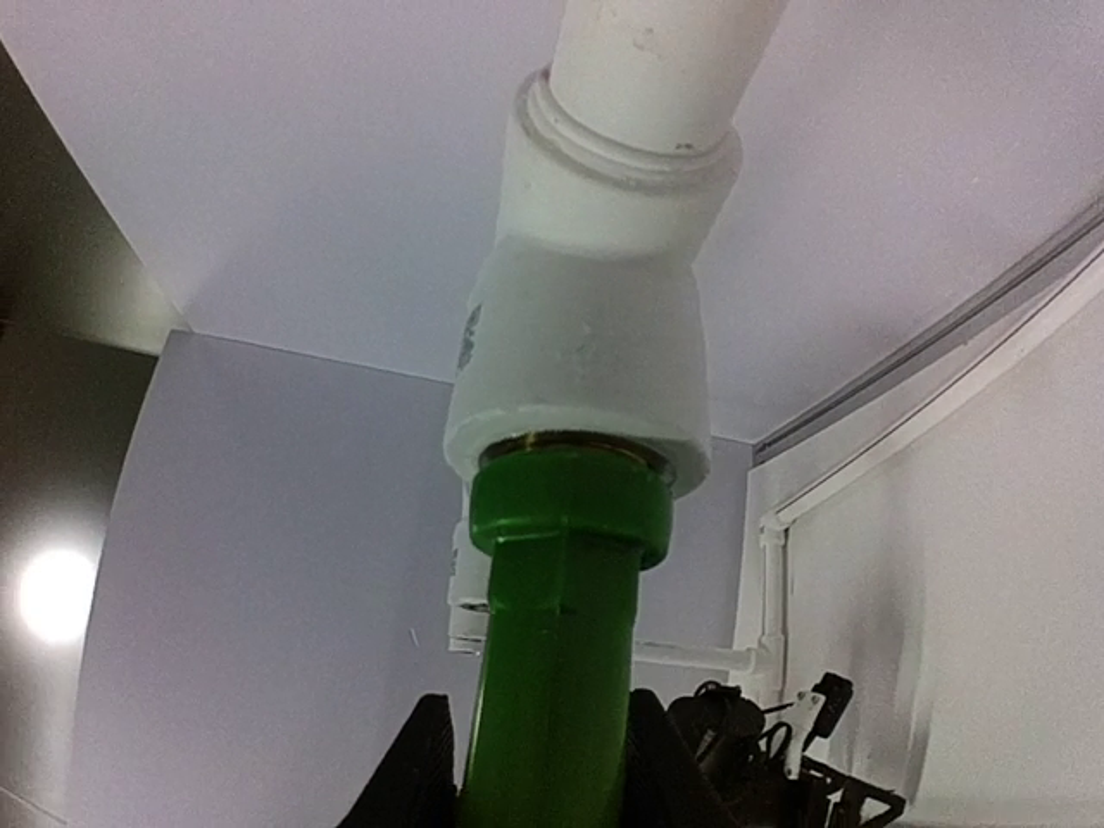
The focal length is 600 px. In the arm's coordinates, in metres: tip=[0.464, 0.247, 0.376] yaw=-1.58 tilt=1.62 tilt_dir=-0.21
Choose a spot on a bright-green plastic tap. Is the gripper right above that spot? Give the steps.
Bright-green plastic tap: at (554, 673)
Going straight down, the gripper lands: right of the image
Offset right in the image ≈ 0.025 m, after correcting for the viewing angle (in raw pixels, the point is left of the landing spot)
Offset up in the image ≈ -0.021 m
Image right, in the arm's axes = (cos(yaw), sin(yaw)) = (cos(-1.58), sin(-1.58)) = (-0.009, -1.000)
Image up, in the arm's axes = (-sin(yaw), cos(yaw)) = (1.000, -0.009)
Move = offset right × image right + offset up × image up = 0.025 × (-0.009, -1.000) + (-0.021) × (1.000, -0.009) = (-0.021, -0.025) m
New position = tip + move = (0.464, 0.247) + (-0.021, -0.025) = (0.443, 0.222) m
Length of the move = √((-0.021)² + (-0.025)²) = 0.033 m
Lined up (within 0.02 m)? 0.033 ≥ 0.02, so no
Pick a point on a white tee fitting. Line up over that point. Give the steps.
White tee fitting: at (582, 363)
Going straight down, the gripper lands: right of the image
Offset right in the image ≈ 0.060 m, after correcting for the viewing angle (in raw pixels, the point is left of the landing spot)
Offset up in the image ≈ -0.005 m
Image right, in the arm's axes = (cos(yaw), sin(yaw)) = (cos(-1.58), sin(-1.58)) = (-0.009, -1.000)
Image up, in the arm's axes = (-sin(yaw), cos(yaw)) = (1.000, -0.009)
Move = offset right × image right + offset up × image up = 0.060 × (-0.009, -1.000) + (-0.005) × (1.000, -0.009) = (-0.006, -0.060) m
New position = tip + move = (0.464, 0.247) + (-0.006, -0.060) = (0.458, 0.187) m
Length of the move = √((-0.006)² + (-0.060)²) = 0.060 m
Lined up before moving (within 0.02 m)? 0.060 ≥ 0.02, so no
